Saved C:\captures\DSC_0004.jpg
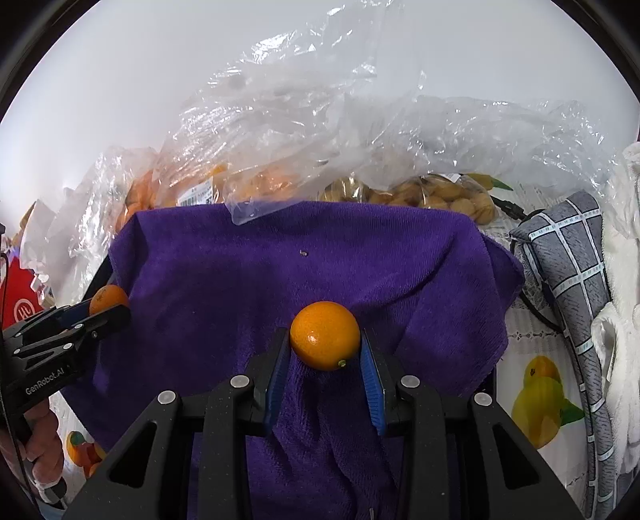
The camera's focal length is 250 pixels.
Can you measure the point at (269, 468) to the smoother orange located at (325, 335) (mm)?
Approximately 80 millimeters.

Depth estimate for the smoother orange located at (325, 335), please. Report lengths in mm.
Approximately 104 millimeters.

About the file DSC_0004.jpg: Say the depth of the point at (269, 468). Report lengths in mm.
Approximately 96 millimeters.

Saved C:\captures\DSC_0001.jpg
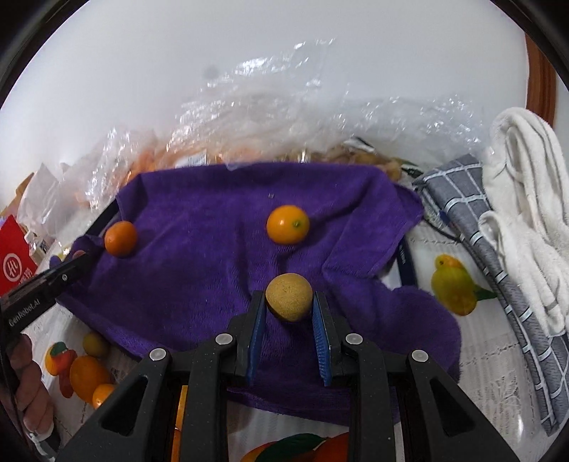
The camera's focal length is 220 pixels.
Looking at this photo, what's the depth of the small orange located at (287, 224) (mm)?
Approximately 163 millimeters.

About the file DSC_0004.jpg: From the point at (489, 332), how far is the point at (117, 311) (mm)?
Approximately 237 millimeters.

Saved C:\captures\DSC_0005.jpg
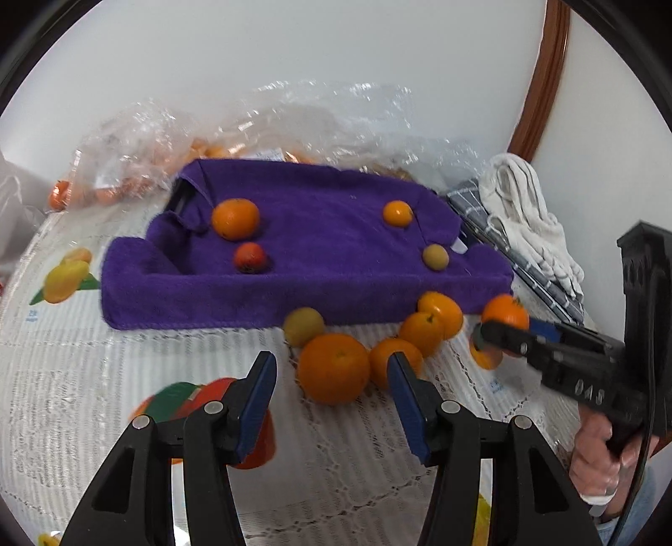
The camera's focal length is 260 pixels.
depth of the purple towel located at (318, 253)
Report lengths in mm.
Approximately 220 millimeters.

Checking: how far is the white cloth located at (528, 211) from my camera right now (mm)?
Approximately 310 millimeters.

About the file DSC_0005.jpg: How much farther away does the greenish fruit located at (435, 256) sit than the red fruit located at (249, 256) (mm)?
Approximately 63 millimeters.

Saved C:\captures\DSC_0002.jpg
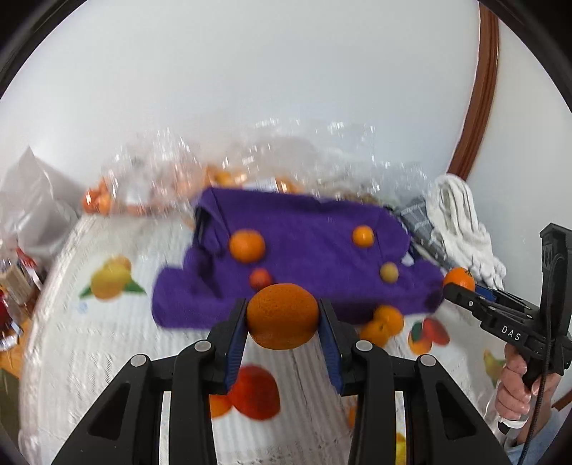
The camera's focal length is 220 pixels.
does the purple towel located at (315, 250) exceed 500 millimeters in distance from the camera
No.

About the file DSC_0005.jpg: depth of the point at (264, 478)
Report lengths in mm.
Approximately 97 millimeters.

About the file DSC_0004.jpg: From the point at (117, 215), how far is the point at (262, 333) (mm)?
Approximately 242 millimeters.

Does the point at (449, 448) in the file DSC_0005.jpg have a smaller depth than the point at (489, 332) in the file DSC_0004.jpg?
Yes.

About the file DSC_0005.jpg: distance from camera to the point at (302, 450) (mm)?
Approximately 113 millimeters.

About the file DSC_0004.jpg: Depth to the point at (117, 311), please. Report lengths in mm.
Approximately 132 millimeters.

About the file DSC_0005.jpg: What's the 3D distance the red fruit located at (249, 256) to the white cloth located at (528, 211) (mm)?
Approximately 410 millimeters.

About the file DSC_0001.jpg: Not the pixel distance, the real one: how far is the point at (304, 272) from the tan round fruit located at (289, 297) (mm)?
Approximately 50 millimeters.

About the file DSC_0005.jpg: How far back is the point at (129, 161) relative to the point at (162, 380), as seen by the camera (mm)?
Approximately 77 millimeters.

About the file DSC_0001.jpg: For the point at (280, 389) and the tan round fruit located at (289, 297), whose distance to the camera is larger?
The tan round fruit located at (289, 297).

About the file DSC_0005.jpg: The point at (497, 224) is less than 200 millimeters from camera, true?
No.

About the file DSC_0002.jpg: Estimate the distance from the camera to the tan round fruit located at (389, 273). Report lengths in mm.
Approximately 268 millimeters.

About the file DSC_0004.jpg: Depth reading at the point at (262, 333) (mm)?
Approximately 145 millimeters.

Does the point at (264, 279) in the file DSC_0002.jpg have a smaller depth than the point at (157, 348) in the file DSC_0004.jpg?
No.

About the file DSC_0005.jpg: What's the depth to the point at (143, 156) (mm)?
Approximately 202 millimeters.

